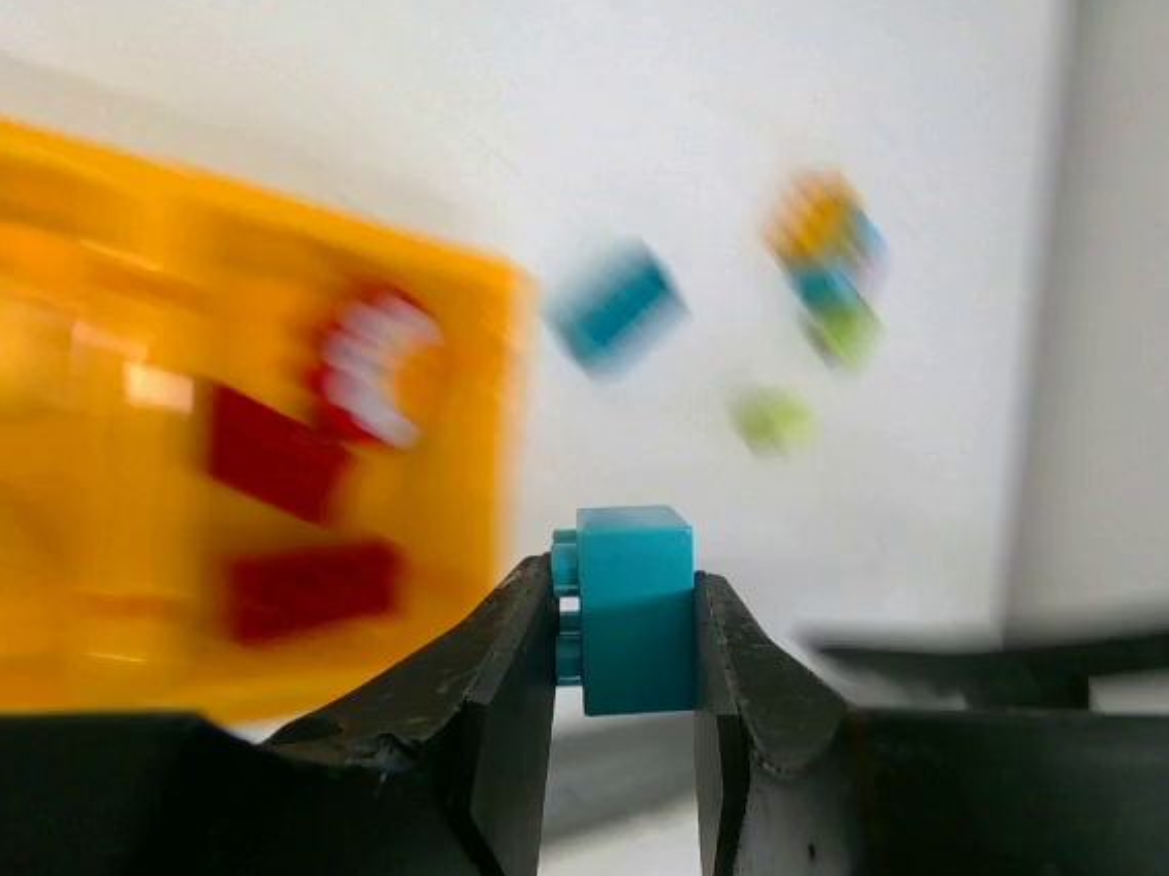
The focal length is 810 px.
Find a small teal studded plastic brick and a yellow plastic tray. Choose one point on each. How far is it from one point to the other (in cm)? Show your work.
Small teal studded plastic brick: at (628, 558), depth ≈ 13.7 cm
Yellow plastic tray: at (155, 286), depth ≈ 21.7 cm
Difference in the image plane ≈ 14.7 cm
Depth difference = 21.7 - 13.7 = 8.0 cm
Straight-line distance = sqrt(difference in the image plane^2 + depth difference^2) = sqrt(14.7^2 + 8.0^2) = 16.7 cm
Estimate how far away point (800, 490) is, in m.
0.557
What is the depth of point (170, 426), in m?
0.223
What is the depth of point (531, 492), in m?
0.404
